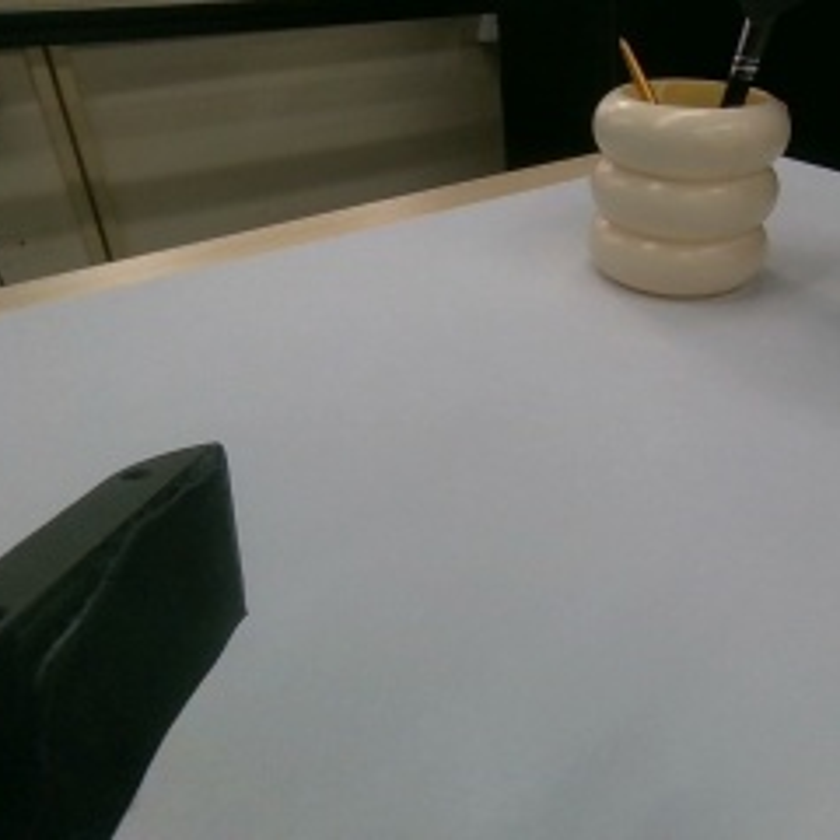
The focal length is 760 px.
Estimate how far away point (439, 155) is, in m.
1.791
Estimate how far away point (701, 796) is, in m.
0.184
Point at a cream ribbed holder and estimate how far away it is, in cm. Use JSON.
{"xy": [684, 173], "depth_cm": 37.8}
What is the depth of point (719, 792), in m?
0.185
